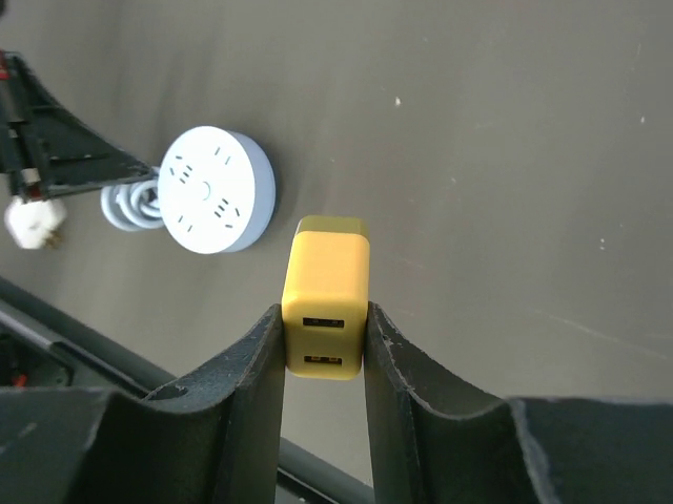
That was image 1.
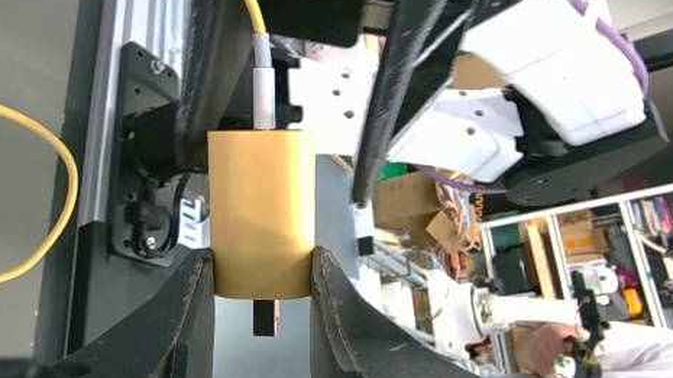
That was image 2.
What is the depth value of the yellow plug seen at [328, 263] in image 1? 13.4 cm
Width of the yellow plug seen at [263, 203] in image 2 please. 2.6 cm
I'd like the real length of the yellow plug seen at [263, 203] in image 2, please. 4.1 cm
